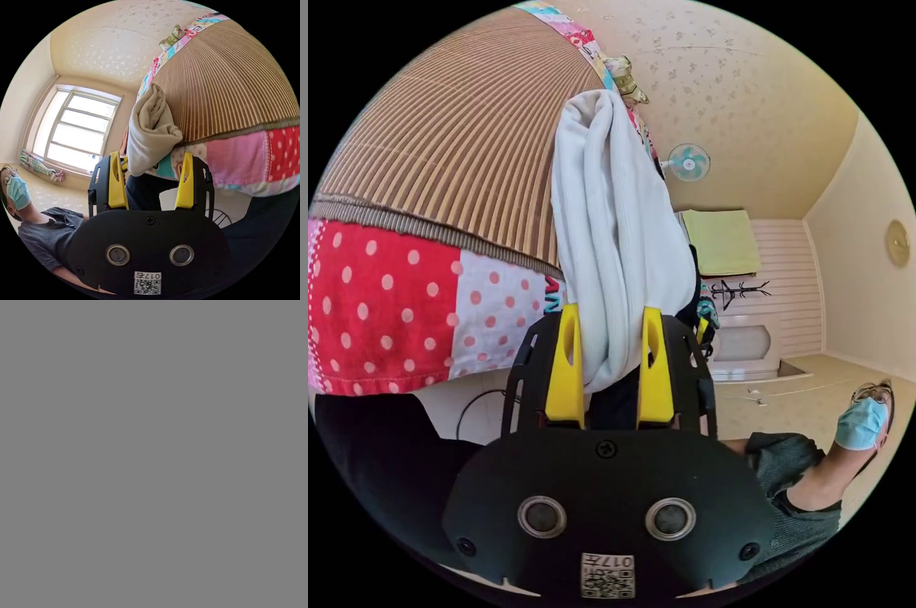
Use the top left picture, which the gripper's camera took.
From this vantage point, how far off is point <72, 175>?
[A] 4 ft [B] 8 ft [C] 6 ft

A

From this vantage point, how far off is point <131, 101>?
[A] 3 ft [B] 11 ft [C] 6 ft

C

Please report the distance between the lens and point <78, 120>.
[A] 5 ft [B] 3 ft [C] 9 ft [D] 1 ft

A

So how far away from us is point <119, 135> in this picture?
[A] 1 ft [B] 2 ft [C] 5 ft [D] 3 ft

C

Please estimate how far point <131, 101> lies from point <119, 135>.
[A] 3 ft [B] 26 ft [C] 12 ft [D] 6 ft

A

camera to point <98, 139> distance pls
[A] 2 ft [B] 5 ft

B

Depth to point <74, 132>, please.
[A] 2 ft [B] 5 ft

B

